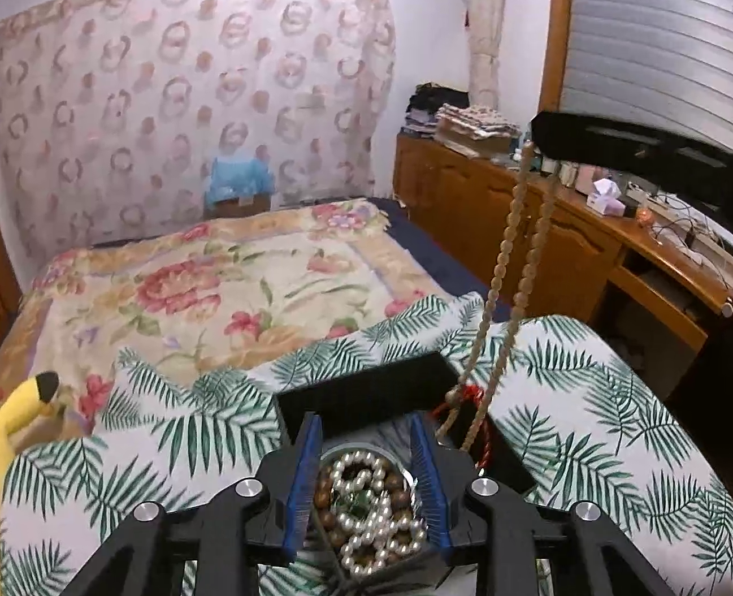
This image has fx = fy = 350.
### Pixel [559, 481] from pixel [217, 469], distance?
a. 13.7 cm
b. 52.9 cm
c. 26.9 cm
c

### Range to pixel [112, 545]?
a. 2.0 cm
b. 4.4 cm
b

### What's the camera's distance to pixel [225, 126]?
a. 161.1 cm
b. 84.3 cm
c. 307.8 cm
d. 588.0 cm
a

### Which object lies further away from the lens, pixel [217, 469] or pixel [278, 478]?
a. pixel [278, 478]
b. pixel [217, 469]
b

### how far pixel [267, 215] from pixel [307, 234]
a. 33.3 cm
b. 21.4 cm
b

### Please verify whether the lens is less than 90 cm from pixel [307, 234].
a. No
b. Yes
a

